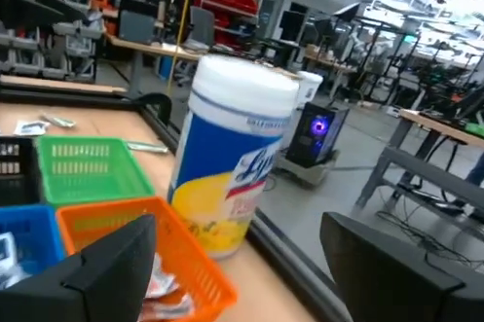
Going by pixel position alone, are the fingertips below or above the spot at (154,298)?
above
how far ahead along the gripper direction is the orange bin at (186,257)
0.162 meters
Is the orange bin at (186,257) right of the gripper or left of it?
left
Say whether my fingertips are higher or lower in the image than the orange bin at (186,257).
higher
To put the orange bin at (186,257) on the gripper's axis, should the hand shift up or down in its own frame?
down
